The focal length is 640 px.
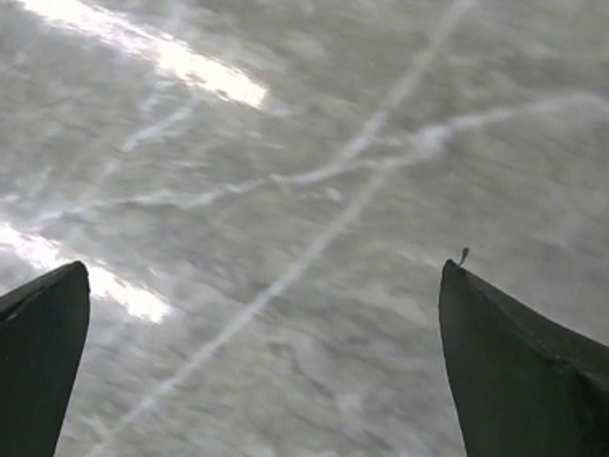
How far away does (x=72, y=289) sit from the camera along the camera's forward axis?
13.8cm

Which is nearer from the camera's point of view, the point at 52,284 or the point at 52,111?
the point at 52,284

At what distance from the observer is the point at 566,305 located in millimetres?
321

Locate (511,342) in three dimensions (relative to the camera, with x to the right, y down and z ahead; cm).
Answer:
(3.3, 1.8, 10.3)

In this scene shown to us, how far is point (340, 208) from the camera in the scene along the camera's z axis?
0.33m

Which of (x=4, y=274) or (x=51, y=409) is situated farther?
(x=4, y=274)

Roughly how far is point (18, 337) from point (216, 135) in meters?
0.23

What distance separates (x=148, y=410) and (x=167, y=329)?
0.05 metres

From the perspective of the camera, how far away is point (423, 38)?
0.32 metres

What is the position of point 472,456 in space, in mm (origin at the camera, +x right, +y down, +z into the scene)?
(32, 44, 125)

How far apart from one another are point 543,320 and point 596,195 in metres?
0.23

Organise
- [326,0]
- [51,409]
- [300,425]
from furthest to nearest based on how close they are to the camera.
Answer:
[300,425] → [326,0] → [51,409]

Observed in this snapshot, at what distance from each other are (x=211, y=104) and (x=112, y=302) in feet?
0.39

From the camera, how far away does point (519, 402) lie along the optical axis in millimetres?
100

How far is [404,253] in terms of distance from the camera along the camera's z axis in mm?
325

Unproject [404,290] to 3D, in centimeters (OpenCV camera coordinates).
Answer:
(5.0, 3.1, 32.7)

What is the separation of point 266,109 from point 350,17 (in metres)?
0.06

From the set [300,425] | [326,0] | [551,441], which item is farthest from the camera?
[300,425]

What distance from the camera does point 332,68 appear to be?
1.047 ft

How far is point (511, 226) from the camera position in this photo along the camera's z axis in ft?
1.05

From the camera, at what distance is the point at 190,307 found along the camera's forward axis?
0.34 metres
